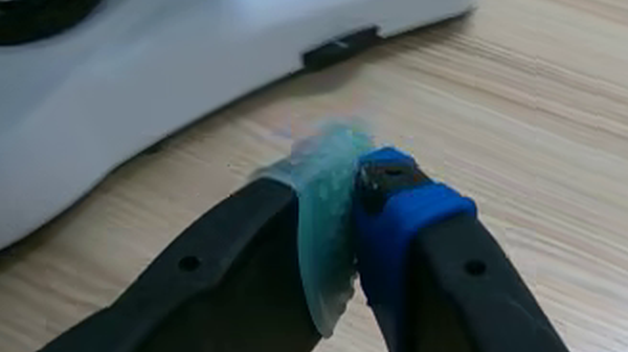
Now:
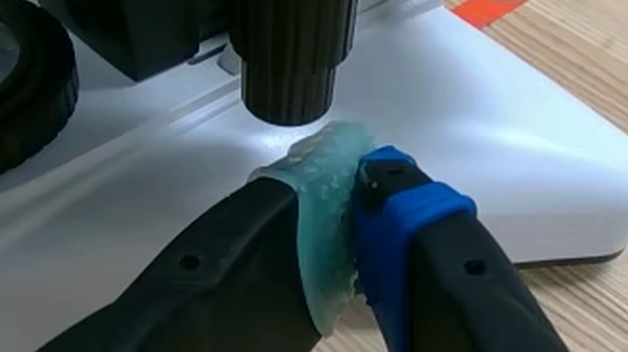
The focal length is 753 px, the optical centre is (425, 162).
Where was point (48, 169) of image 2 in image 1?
[110, 14]
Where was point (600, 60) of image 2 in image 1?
out of view
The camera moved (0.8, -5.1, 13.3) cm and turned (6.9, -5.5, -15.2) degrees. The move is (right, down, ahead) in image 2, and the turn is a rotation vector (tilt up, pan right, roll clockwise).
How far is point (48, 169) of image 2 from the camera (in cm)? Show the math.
Same point in image 1: (110, 14)
Lens distortion: small
Without the rotation = (110, 14) rotated by (-6.9, 5.5, 15.2) degrees = (232, 45)
Shift in x = 232 - 48 = 184 px
Pixels from centre = 232 - 425 = -193 px
Depth = (focal length * move right - pixels from centre * move ahead) / shift = (753 * 0.8 - (-193) * 13.3) / 184 = (602.4 - (-2566.9)) / 184 = 3169.3 / 184 = 17.2 cm
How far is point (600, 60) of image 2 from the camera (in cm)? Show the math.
Same point in image 1: out of view, so can't triangulate
Depth by eye ≈ 36.9 cm
